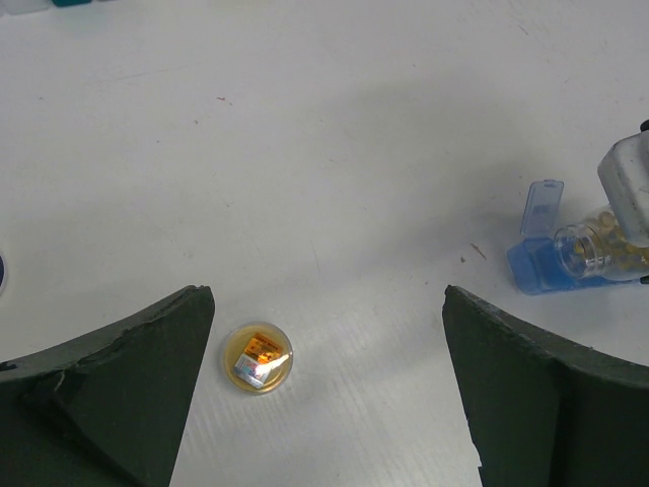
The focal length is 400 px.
At what distance from the camera does the spot at (371,35) appear? [m] Roughly is fine.
Answer:
0.35
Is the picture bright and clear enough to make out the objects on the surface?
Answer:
Yes, the lighting is adequate and the main objects are reasonably clear.
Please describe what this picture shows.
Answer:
Two dark gripper fingers reach over a whitish surface holding a small round item with an orange and silvery centre, while a clear bottle and a blue container with an open lid sit at the right.
Estimate the distance between the camera and the small round yellowish disc located at (258,357). [m] Roughly is fine.
Answer:
0.21
How far off is the point located at (536,267) from whoever took this picture? [m] Roughly is fine.
Answer:
0.28
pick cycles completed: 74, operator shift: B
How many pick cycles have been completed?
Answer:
74 pick cycles
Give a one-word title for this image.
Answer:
Tabletop
